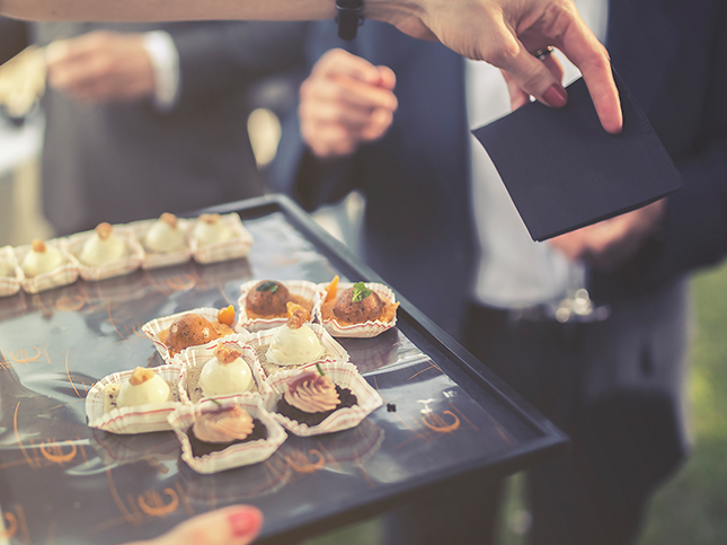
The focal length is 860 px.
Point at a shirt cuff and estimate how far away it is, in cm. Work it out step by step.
Pixel: (163, 69)
Endpoints: (158, 29), (168, 111)
Size in pixels = sqrt((168 - 158)**2 + (111 - 29)**2) = 83 px
Physical size ~ 10.5 cm
Depth = focal length * physical size / size in pixels = 860 * 10.5 / 83 = 108.8 cm
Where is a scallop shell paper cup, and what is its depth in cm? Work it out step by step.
Pixel: (233, 450)
Endpoints: (176, 434), (286, 437)
Size in pixels = sqrt((286 - 176)**2 + (437 - 434)**2) = 110 px
Physical size ~ 6.4 cm
Depth = focal length * physical size / size in pixels = 860 * 6.4 / 110 = 50.0 cm
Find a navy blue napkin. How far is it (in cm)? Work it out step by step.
Pixel: (577, 161)
Endpoints: (489, 155), (679, 173)
Size in pixels = sqrt((679 - 489)**2 + (173 - 155)**2) = 191 px
Physical size ~ 11.9 cm
Depth = focal length * physical size / size in pixels = 860 * 11.9 / 191 = 53.6 cm
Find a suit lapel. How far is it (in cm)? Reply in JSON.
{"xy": [640, 6], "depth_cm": 80.5}
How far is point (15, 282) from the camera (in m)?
0.66
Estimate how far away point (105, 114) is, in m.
1.14
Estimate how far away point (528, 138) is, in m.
0.56
